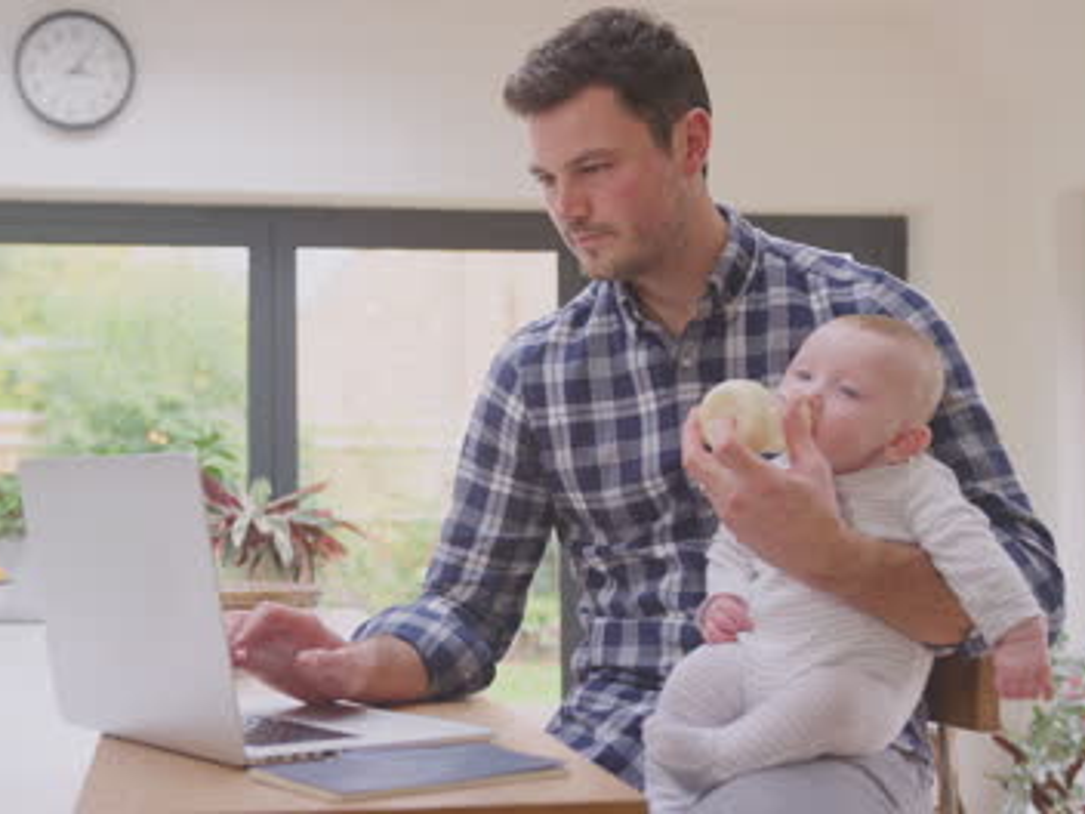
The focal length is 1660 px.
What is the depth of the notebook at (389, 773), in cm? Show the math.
Edges: (271, 783), (550, 757)
Physical size ≈ 18.5 cm
Apparent size = √((550 - 271)² + (783 - 757)²) = 280 px
Depth = focal length · physical size / apparent size = 1660 · 18.5 / 280 = 109.7 cm
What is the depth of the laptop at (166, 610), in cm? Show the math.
Edges: (73, 725), (483, 728)
Physical size ≈ 30.1 cm
Apparent size = √((483 - 73)² + (728 - 725)²) = 410 px
Depth = focal length · physical size / apparent size = 1660 · 30.1 / 410 = 121.9 cm
